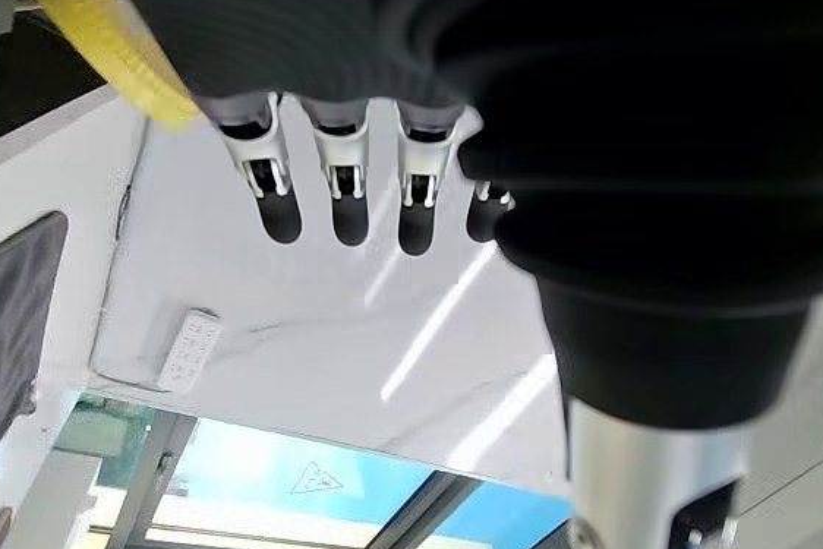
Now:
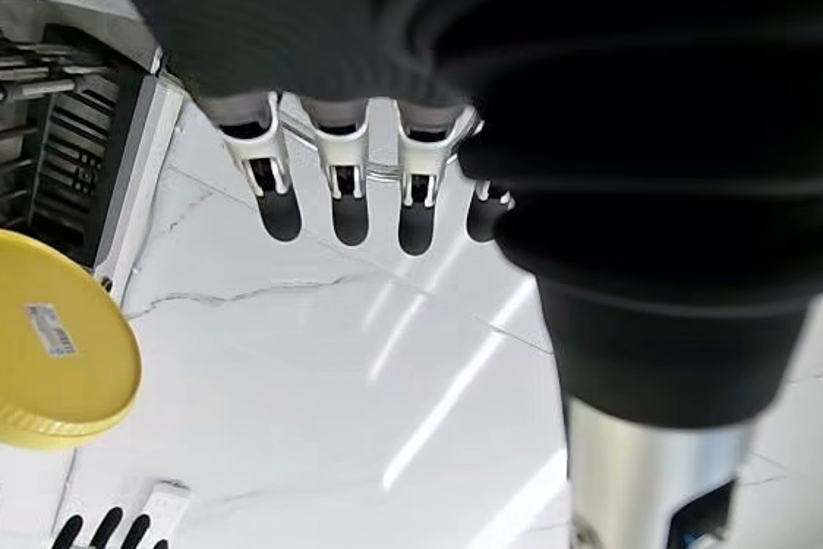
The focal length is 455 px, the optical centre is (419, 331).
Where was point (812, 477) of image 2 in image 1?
hidden
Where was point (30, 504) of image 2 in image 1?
[78, 297]
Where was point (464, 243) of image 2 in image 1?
hidden
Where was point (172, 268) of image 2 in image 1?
hidden
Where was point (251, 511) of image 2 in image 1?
[277, 345]
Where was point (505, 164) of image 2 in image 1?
on the gripper
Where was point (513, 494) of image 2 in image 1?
[519, 333]
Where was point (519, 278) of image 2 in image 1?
hidden
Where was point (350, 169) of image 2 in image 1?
on the gripper
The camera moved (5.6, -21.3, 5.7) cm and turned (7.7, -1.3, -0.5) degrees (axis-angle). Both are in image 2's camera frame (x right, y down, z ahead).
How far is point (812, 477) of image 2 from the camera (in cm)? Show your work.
Same point in image 1: hidden, so can't triangulate
Depth by eye ≈ 102.2 cm
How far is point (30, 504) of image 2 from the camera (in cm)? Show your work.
Same point in image 1: (78, 297)
Lens distortion: small
With the camera's turn undone = (78, 297) rotated by (-7.7, 1.3, 0.5) degrees = (94, 355)
Shift in y = 355 - 504 = -149 px
Pixels from centre = 355 - 331 = 24 px
Depth = (focal length * move down - pixels from centre * move ahead) / shift = (455 * (-21.3) - 24 * 5.7) / (-149) = (-9691.5 - 136.8) / (-149) = -9828.3 / (-149) = 66.0 cm
